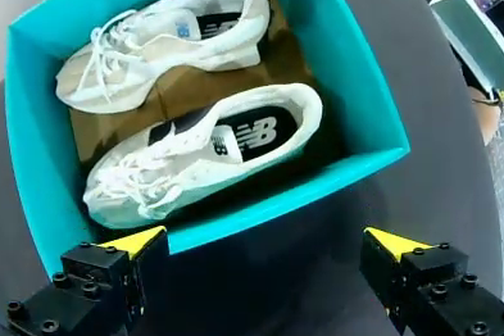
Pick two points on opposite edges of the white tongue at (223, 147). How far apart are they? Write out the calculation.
True size ≈ 3.4 cm
Opposite edges: (223, 126), (223, 162)
Apparent size = 162 - 126 = 36 px
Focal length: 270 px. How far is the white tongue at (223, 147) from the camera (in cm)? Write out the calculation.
Distance from the camera = focal length * true size / apparent size = 270 * 3.4 / 36 = 25.5 cm
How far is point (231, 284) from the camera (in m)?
0.322
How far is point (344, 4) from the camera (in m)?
0.244
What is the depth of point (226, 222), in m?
0.214
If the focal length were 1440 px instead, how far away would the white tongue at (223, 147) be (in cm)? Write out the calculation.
Distance from the camera = focal length * true size / apparent size = 1440 * 3.4 / 36 = 136.0 cm
